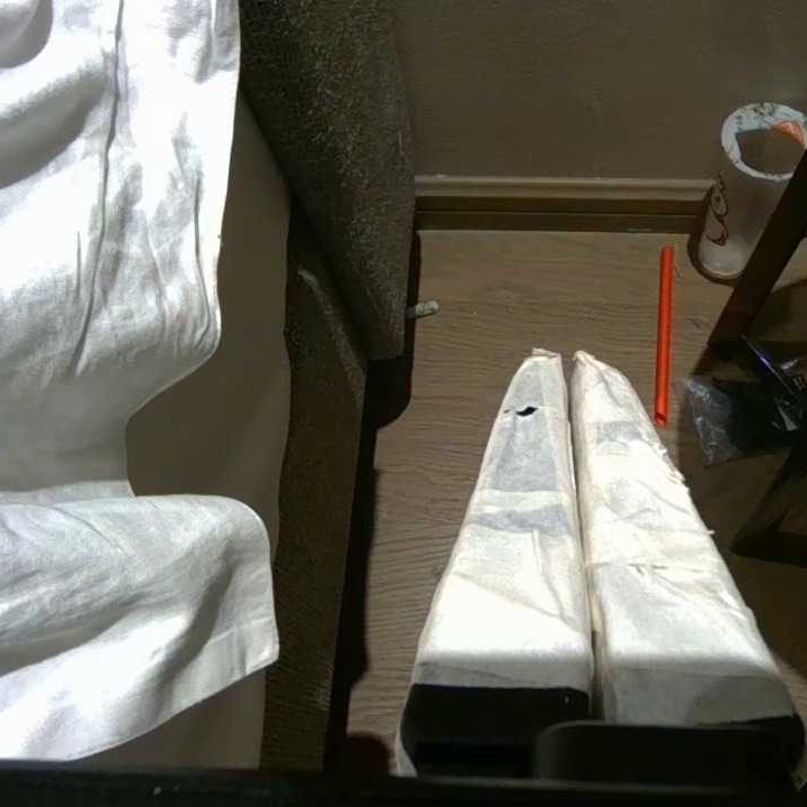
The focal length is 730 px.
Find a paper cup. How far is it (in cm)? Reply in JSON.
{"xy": [749, 192], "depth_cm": 70.9}
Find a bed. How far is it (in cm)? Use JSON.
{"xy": [2, 335], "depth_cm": 16.9}
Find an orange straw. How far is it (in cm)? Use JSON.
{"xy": [664, 330], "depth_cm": 82.7}
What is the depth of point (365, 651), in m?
0.684
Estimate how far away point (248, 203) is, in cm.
38.4
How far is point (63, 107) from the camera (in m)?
0.205
